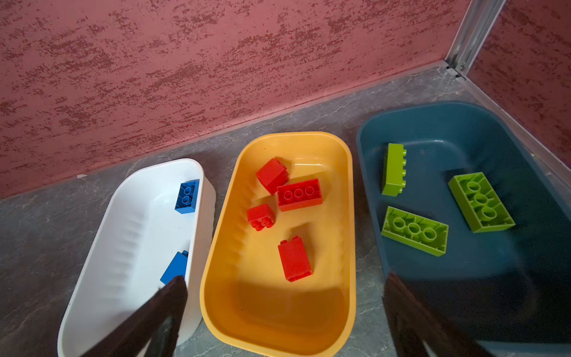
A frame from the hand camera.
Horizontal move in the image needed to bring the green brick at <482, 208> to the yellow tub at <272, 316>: left.
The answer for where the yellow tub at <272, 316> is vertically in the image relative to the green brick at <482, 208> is down.
